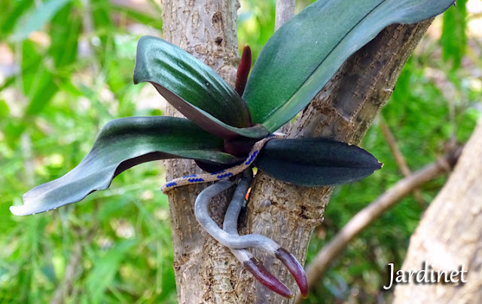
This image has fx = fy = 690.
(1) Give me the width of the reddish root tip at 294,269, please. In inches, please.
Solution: 0.3
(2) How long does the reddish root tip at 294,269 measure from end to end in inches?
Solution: 1.2
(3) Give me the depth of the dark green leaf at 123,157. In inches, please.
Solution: 16.9
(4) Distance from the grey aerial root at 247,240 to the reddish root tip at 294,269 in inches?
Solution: 1.5
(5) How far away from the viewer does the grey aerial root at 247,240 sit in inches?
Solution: 15.9
